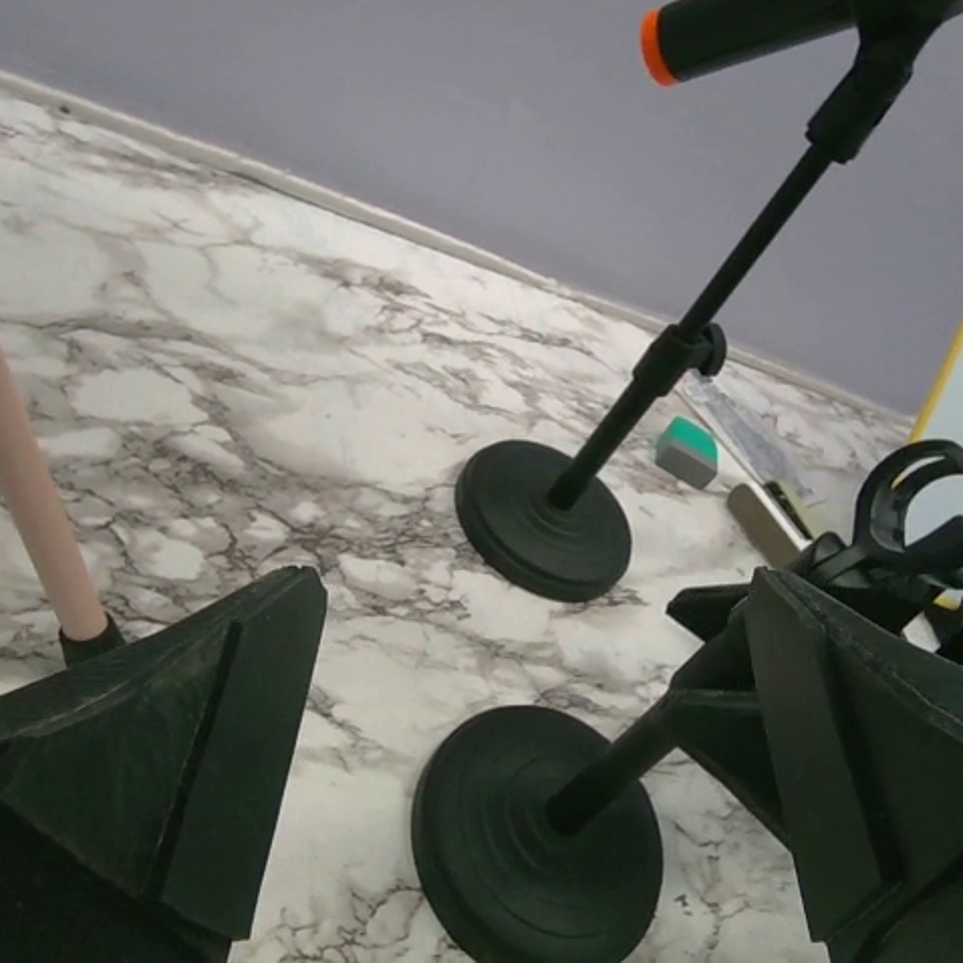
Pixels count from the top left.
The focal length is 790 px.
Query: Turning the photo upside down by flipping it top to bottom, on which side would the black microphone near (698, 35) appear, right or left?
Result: Right.
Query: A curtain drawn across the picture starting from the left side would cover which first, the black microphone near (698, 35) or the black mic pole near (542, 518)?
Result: The black mic pole.
